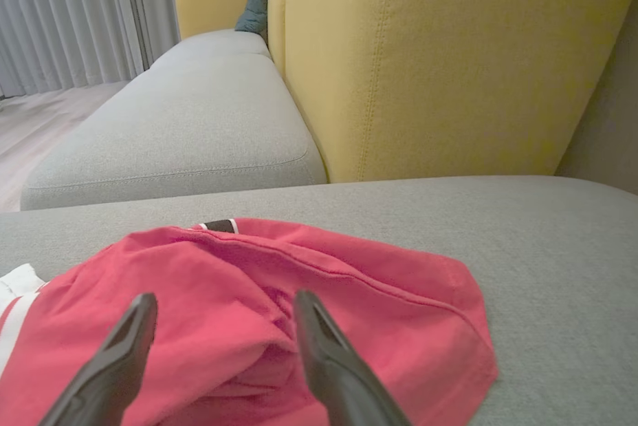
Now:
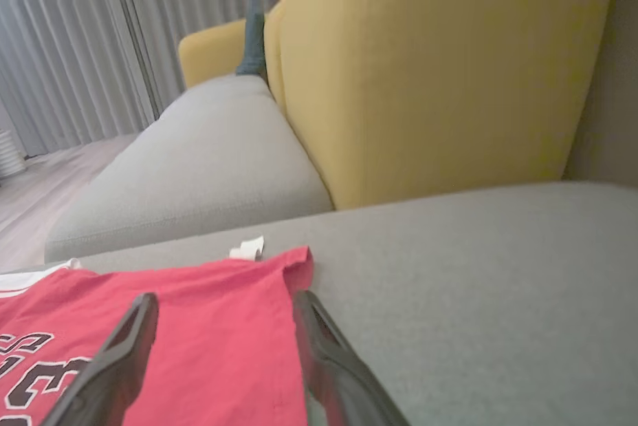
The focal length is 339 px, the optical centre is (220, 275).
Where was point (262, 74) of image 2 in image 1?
[262, 33]
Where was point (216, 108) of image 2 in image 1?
[212, 63]
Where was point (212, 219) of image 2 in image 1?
[203, 180]
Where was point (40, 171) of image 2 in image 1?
[16, 113]
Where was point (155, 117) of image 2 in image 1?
[145, 67]
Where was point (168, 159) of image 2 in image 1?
[159, 112]
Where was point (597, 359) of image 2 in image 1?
[585, 352]
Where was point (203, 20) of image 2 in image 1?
out of view
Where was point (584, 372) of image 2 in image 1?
[573, 364]
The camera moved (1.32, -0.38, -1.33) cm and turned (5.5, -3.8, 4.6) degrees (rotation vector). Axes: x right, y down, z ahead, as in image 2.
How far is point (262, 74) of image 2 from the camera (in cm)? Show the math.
Match in image 1: (262, 33)
Lens distortion: small
Corrected for the turn = (262, 33) rotated by (-5.5, 3.8, -4.6) degrees = (264, 74)
Shift in x = 264 − 262 = 2 px, too small to triangulate
Depth by eye ≈ 210.0 cm
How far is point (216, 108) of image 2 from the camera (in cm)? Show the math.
Match in image 1: (212, 63)
Lens distortion: small
Corrected for the turn = (212, 63) rotated by (-5.5, 3.8, -4.6) degrees = (219, 106)
Shift in x = 219 − 216 = 3 px, too small to triangulate
Depth by eye ≈ 127.2 cm
